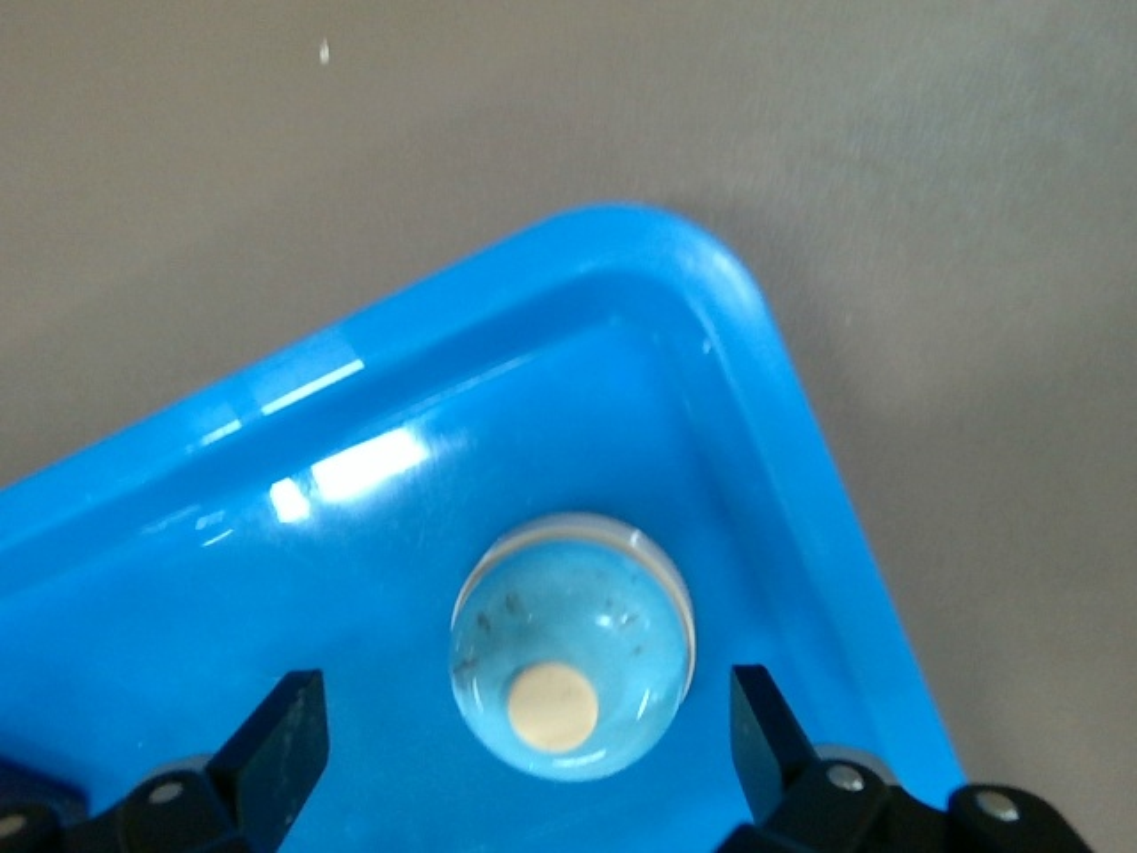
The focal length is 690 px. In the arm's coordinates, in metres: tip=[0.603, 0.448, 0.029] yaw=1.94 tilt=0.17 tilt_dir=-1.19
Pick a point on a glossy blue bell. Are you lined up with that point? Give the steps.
Glossy blue bell: pixel (571, 647)
Where the gripper would land: (527, 679)
Error right in the picture: about 0.012 m
Error up in the picture: about 0.012 m
Picture right, in the arm's axes = (cos(yaw), sin(yaw)) = (cos(1.94), sin(1.94)) = (-0.361, 0.933)
Picture up, in the arm's axes = (-sin(yaw), cos(yaw)) = (-0.933, -0.361)
Move = error right * picture right + error up * picture up = 0.012 * (-0.361, 0.933) + 0.012 * (-0.933, -0.361) = (-0.016, 0.007) m
New position = tip + move = (0.603, 0.448) + (-0.016, 0.007) = (0.587, 0.455) m
Length of the move = sqrt((-0.016)^2 + 0.007^2) = 0.017 m
Lined up (within 0.02 m)? 0.017 < 0.02, so yes
